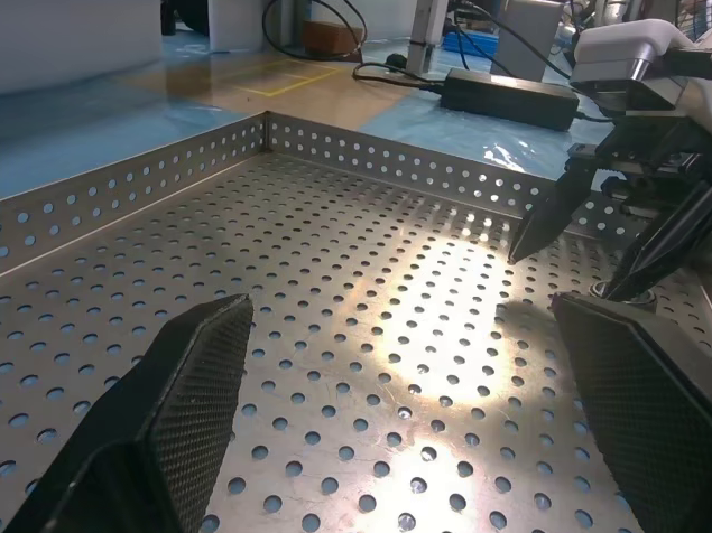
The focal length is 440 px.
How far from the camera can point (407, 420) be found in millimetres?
183

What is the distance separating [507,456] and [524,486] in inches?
0.56

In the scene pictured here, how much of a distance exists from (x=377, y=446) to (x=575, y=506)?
7.4 centimetres

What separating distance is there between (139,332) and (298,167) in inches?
9.44

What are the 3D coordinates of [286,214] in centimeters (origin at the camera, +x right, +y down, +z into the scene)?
(-5.2, -3.9, 32.7)

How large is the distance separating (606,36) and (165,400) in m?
0.255

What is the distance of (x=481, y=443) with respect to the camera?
17.6cm

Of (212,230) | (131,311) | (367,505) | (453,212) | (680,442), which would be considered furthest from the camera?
(453,212)

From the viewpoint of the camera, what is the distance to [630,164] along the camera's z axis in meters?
0.248

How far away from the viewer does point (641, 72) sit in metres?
0.204

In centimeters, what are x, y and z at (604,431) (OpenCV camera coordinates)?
(4.6, 3.1, 8.1)

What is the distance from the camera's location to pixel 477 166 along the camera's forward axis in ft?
1.218

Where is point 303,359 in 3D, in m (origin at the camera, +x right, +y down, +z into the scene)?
(-0.025, 0.044, 0.205)

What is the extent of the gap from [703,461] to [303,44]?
106.4cm

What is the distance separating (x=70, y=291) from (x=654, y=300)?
33.0 cm

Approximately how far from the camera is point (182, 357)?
0.068m

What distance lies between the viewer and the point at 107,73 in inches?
24.01

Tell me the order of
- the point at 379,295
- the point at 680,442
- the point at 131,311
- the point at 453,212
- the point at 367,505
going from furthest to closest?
the point at 453,212 → the point at 379,295 → the point at 131,311 → the point at 367,505 → the point at 680,442

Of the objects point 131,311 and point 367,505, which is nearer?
point 367,505

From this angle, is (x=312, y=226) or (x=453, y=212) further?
(x=453, y=212)

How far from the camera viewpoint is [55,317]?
0.686 ft

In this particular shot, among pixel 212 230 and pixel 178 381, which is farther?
pixel 212 230

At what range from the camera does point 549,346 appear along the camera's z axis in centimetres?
23.2
